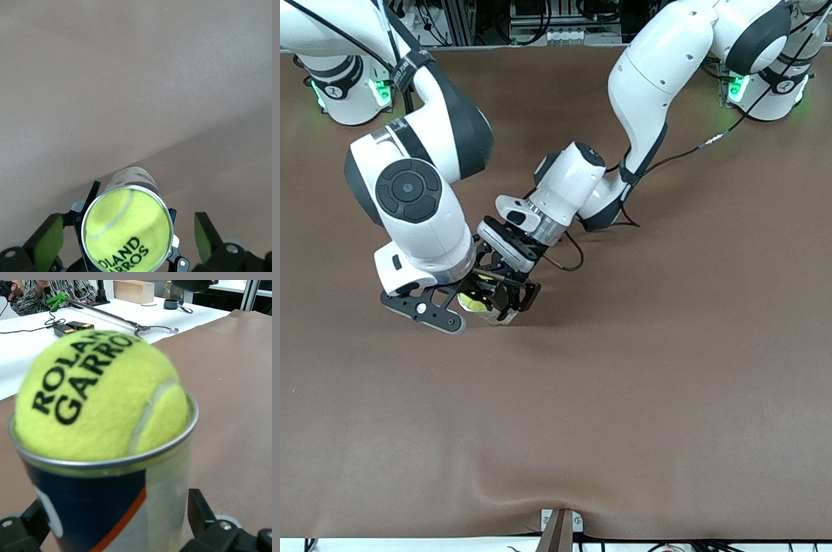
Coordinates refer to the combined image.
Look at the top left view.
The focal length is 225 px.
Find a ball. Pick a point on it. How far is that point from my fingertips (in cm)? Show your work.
Where the fingertips would meet: pixel (129, 216), depth ~ 16.4 cm
Ball: pixel (127, 231), depth ~ 16.3 cm
Forward = object depth - fingertip depth = 16.3 - 16.4 = -0.1 cm
Right of the fingertips ~ -0.1 cm
Down from the fingertips ~ 1.1 cm
Total distance = sqrt(forward**2 + right**2 + down**2) = sqrt((-0.1)**2 + (-0.1)**2 + 1.1**2) = 1.1 cm
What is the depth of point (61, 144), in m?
0.385
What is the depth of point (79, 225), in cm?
19.7
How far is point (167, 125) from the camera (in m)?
0.384
